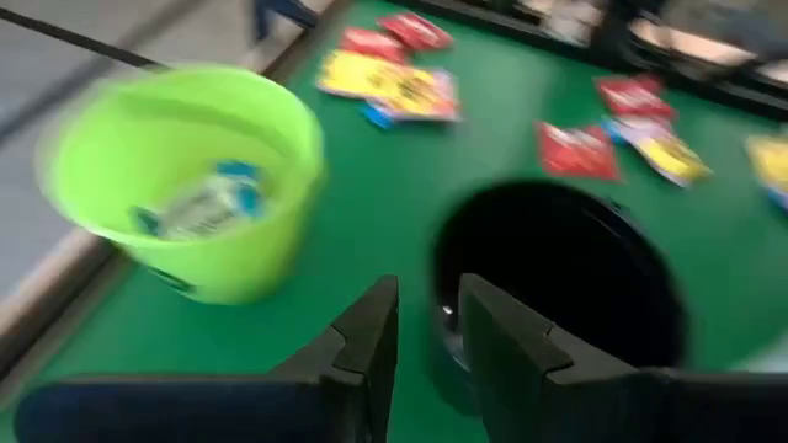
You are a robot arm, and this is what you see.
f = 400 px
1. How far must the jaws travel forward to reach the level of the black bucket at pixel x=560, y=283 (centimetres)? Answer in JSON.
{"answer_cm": 16.6}
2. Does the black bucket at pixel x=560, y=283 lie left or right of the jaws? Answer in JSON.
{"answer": "right"}
